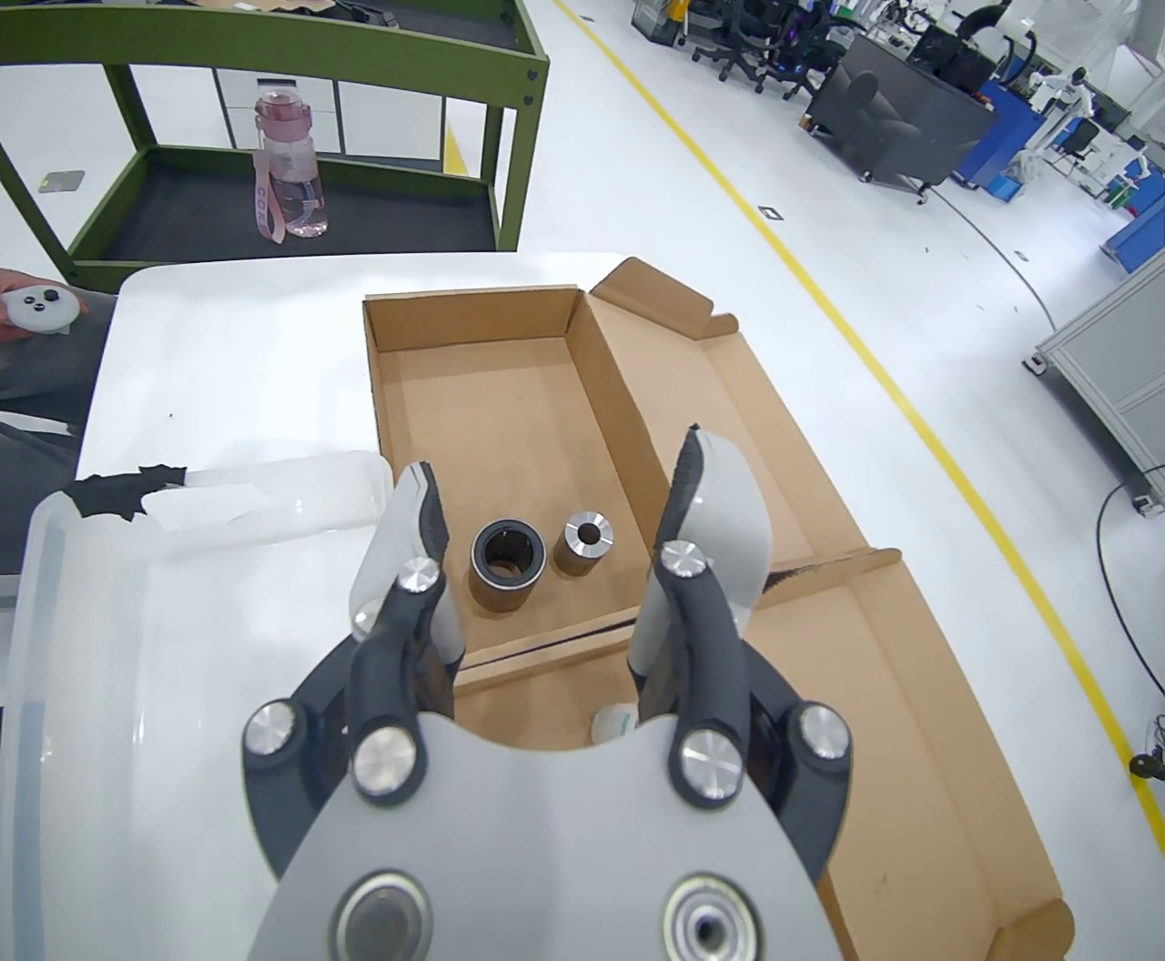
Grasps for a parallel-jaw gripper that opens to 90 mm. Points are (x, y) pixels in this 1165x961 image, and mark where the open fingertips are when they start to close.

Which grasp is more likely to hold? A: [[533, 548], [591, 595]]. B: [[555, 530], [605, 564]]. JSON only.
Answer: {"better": "B", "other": "slips"}

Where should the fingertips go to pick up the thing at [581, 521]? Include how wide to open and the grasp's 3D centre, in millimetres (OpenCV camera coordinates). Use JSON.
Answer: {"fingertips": [[552, 525], [609, 568]], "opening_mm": 59, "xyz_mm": [9, 69, 360]}

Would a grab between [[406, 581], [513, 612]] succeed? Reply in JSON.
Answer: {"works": false, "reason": "slips"}

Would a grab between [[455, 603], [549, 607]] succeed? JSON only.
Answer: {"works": false, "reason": "slips"}

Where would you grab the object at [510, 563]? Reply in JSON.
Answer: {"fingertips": [[457, 552], [552, 578]]}

